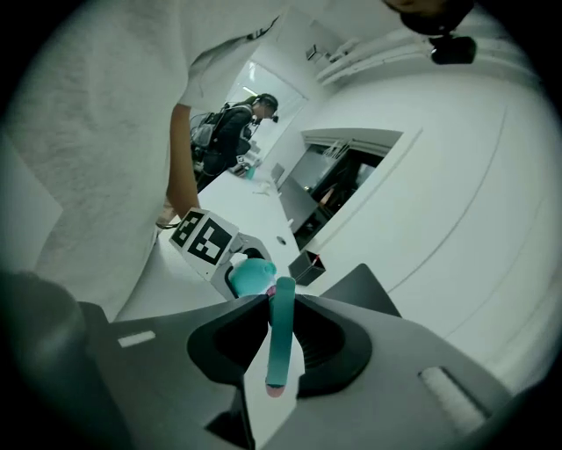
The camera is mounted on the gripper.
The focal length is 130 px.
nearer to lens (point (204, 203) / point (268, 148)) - Point (204, 203).
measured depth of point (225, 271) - 22 cm.
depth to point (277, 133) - 214 cm.
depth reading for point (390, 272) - 46 cm.
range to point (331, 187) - 142 cm.
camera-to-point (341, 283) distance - 41 cm.
